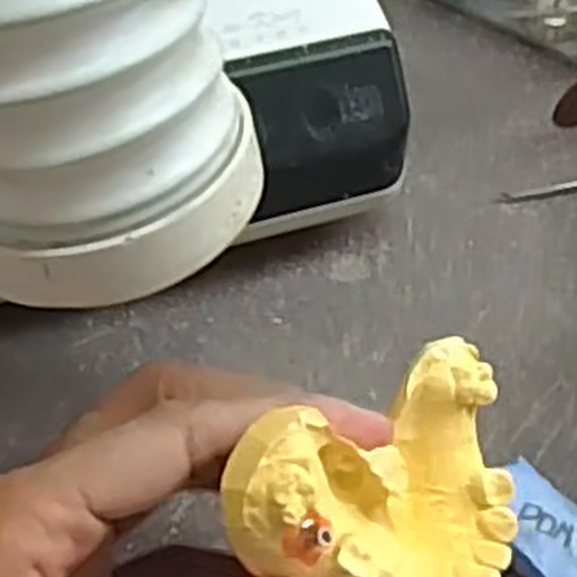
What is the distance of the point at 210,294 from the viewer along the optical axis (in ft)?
1.05

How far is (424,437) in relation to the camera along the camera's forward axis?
23.0cm

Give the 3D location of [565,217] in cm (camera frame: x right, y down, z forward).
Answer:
(9.1, -2.3, 33.6)

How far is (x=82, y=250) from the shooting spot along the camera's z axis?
0.602 feet

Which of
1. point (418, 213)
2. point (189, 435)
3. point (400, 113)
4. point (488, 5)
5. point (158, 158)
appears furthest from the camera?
point (488, 5)

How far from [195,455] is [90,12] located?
0.09m

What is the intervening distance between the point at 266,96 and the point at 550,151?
120 mm

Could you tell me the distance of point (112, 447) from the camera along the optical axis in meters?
0.21

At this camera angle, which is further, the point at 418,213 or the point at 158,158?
the point at 418,213

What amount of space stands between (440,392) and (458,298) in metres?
0.10

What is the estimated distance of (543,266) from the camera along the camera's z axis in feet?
1.08

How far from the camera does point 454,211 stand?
0.34 meters

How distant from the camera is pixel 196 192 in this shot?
0.619ft

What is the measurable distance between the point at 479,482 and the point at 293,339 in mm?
97

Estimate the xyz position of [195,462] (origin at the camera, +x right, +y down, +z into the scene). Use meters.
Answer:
(-0.019, 0.035, 0.210)

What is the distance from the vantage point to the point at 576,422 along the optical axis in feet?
1.00

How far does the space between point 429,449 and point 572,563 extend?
57 millimetres

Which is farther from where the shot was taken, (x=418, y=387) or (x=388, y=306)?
(x=388, y=306)

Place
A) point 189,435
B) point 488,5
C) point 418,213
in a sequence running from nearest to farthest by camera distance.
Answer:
1. point 189,435
2. point 418,213
3. point 488,5

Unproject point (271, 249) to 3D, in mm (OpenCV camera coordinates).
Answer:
(-5, -12, 327)

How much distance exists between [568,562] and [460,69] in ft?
0.60

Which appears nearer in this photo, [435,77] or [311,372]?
[311,372]

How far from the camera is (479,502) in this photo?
228 millimetres
